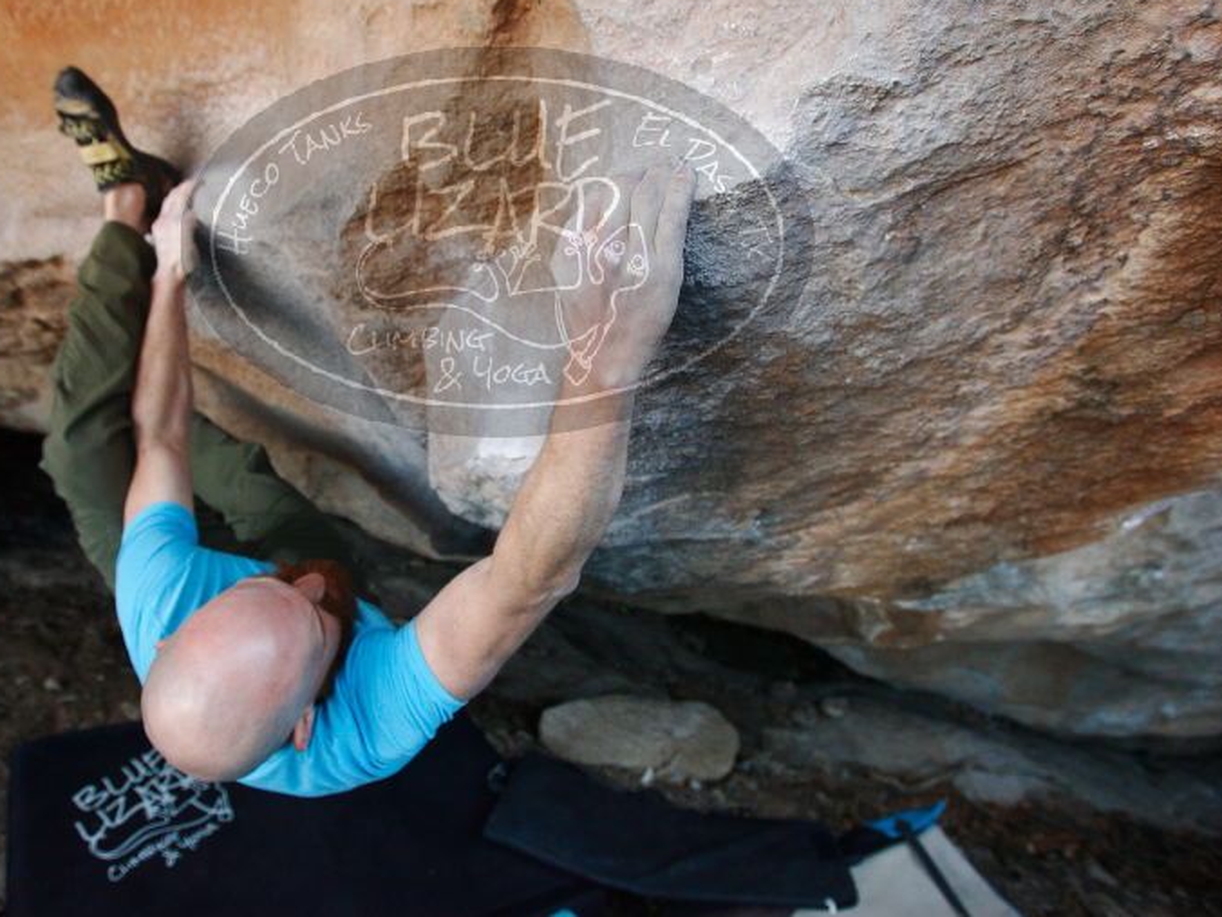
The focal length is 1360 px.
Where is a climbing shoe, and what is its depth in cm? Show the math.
Pixel: (109, 140)
Endpoints: (56, 76), (159, 210)
Size in pixels = √((159 - 56)² + (210 - 76)²) = 169 px
Actual size ≈ 24.0 cm
Distance = focal length · actual size / size in pixels = 1360 · 24.0 / 169 = 193.1 cm
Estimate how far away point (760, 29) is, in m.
1.427
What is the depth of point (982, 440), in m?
1.858
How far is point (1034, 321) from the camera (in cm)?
166.4
